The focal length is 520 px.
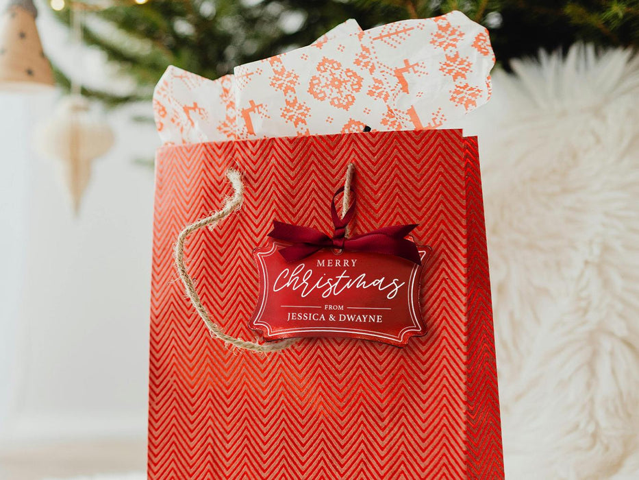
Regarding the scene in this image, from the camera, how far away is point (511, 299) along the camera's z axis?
533 mm

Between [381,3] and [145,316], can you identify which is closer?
[381,3]

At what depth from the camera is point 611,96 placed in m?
0.51

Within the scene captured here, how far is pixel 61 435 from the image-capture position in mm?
1195

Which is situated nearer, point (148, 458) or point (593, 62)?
point (148, 458)

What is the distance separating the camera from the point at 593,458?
0.48 metres

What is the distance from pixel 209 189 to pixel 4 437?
104 cm

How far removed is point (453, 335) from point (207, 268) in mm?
194

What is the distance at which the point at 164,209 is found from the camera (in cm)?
43

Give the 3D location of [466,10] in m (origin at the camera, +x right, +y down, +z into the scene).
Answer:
(0.15, -0.24, 0.53)

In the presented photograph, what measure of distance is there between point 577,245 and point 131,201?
1.06 meters

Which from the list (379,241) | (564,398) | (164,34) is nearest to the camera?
(379,241)

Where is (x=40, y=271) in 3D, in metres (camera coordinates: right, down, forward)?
(-0.68, 0.08, 1.26)

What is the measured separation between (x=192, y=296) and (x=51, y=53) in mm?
1157

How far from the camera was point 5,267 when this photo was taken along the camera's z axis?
120 centimetres

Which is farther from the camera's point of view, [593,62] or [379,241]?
[593,62]

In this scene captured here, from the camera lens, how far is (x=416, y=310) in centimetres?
36

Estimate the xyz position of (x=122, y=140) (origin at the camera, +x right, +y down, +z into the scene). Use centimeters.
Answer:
(-50, -25, 130)

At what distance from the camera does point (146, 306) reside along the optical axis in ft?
4.12

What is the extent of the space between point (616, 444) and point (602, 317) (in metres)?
0.12

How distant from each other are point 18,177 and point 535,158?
1.17 m

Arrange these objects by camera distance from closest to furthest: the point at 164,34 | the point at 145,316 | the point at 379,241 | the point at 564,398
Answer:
the point at 379,241
the point at 564,398
the point at 164,34
the point at 145,316

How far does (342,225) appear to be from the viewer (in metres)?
0.37
